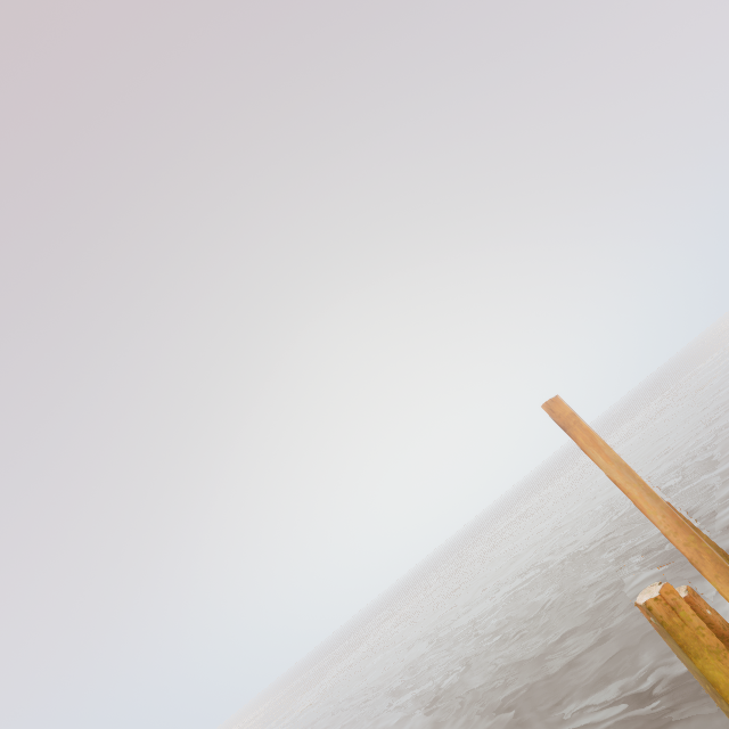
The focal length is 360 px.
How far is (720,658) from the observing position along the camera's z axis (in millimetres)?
3879

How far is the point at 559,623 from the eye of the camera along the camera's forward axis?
16156mm

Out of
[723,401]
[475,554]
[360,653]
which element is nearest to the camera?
[723,401]

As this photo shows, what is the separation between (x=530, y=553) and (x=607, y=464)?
35827 millimetres

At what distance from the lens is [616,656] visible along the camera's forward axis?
11164 mm

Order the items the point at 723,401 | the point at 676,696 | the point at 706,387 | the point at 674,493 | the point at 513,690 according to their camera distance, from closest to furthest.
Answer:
1. the point at 676,696
2. the point at 513,690
3. the point at 674,493
4. the point at 723,401
5. the point at 706,387

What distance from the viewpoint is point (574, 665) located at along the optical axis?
12.4 m

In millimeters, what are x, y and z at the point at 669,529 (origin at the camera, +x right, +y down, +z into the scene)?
(3964, 2141, 4742)

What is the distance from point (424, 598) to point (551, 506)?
104 ft

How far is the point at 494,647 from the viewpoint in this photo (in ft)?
63.3

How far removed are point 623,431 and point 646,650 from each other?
81217mm

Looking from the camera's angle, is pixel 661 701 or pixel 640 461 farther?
pixel 640 461

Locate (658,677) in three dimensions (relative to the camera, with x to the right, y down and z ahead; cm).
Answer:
(743, 789, 920)

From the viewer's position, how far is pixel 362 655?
5844 centimetres

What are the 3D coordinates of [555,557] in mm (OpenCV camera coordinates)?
(13912, 14078, 26578)

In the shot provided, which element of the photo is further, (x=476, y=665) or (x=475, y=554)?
(x=475, y=554)

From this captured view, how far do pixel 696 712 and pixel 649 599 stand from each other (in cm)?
674

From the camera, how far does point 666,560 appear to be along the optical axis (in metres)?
14.2

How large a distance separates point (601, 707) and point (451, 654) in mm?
17268

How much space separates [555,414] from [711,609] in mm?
3315

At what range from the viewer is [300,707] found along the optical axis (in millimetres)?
56906

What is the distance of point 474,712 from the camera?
14.6 meters

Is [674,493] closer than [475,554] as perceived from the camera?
Yes
